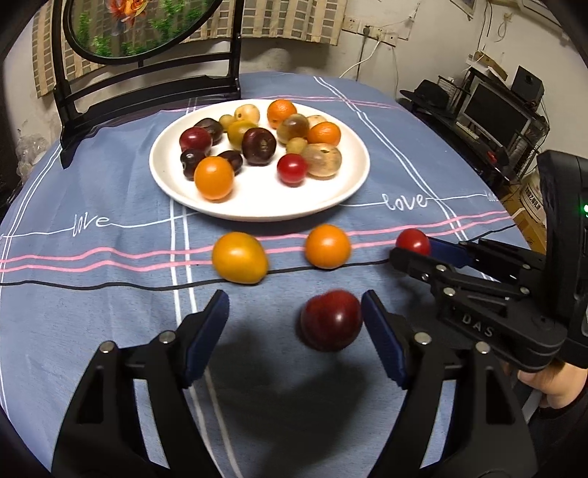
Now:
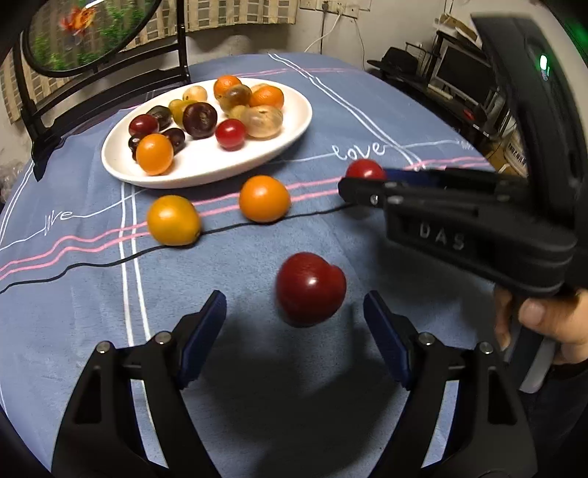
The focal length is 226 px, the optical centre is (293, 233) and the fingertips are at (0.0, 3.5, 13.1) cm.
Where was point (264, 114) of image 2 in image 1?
[326, 154]
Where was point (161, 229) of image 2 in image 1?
[231, 269]
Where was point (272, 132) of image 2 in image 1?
[331, 173]
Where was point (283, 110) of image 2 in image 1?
[340, 150]
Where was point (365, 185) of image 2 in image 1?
[418, 261]
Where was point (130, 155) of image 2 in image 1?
[180, 170]
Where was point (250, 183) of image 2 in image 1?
[317, 231]
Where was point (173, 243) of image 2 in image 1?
[237, 280]
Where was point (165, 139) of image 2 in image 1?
[226, 164]
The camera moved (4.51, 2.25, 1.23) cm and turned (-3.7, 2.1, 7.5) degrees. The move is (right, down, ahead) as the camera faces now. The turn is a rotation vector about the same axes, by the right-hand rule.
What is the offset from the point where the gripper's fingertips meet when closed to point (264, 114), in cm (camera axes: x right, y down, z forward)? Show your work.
Match in image 1: (326, 154)
Lens distortion: too large to triangulate
Depth ≈ 21.2 cm
Right of the camera ≈ -3.0 cm
Down from the camera ≈ -12.4 cm
From the fingertips = (right, down, depth) - fingertips = (-3.0, -12.4, 21.2) - (0.0, 3.5, 13.1) = (-3.0, -15.9, 8.1) cm
Would the fingertips close on that exact spot? no
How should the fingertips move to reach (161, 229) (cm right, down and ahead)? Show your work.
Match in image 1: (231, 269)
Lens distortion: too large to triangulate
Depth ≈ 13.5 cm
Right of the camera ≈ -9.0 cm
Down from the camera ≈ -0.2 cm
From the fingertips = (right, down, depth) - fingertips = (-9.0, -0.2, 13.5) - (0.0, 3.5, 13.1) = (-9.0, -3.7, 0.4) cm
Would the fingertips close on that exact spot? no
